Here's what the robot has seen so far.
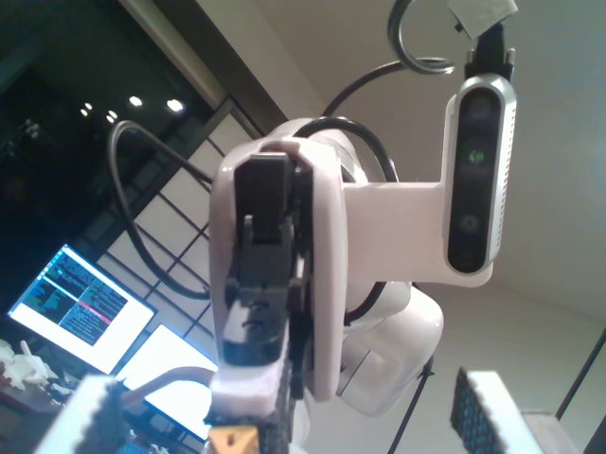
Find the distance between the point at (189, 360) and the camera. 8.0 feet.
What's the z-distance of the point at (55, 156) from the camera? 9.1 feet.
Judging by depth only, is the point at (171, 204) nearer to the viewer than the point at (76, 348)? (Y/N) N.
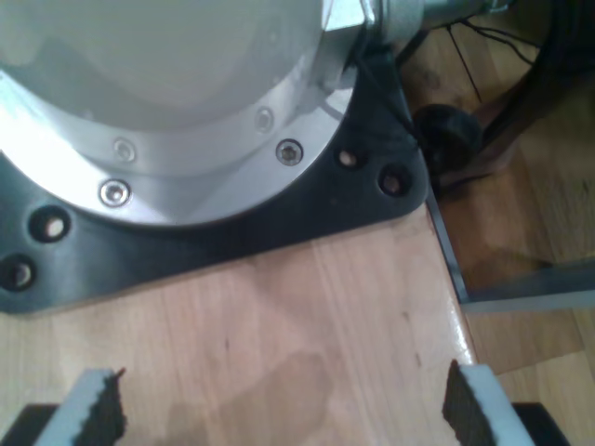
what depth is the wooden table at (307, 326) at 0.6 feet.
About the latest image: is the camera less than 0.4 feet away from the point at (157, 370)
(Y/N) N.
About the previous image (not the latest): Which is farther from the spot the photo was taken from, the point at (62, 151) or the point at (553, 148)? The point at (62, 151).
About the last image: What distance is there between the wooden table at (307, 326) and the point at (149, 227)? 0.2 feet.
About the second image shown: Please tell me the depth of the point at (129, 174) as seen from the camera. 0.4 feet.
